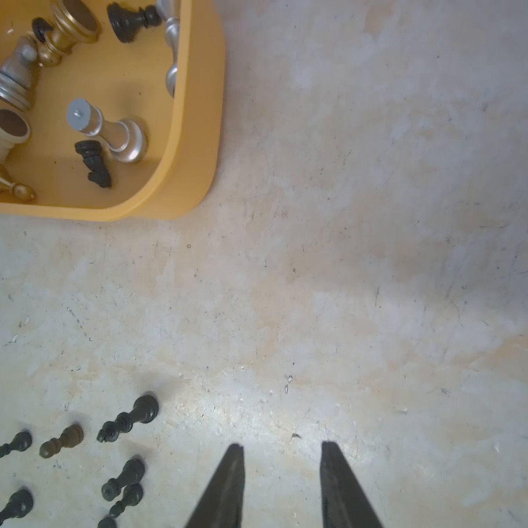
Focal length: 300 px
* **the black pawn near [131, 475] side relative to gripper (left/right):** left
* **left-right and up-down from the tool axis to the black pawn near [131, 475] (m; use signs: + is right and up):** (-0.115, -0.136)
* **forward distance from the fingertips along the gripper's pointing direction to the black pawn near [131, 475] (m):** 0.073
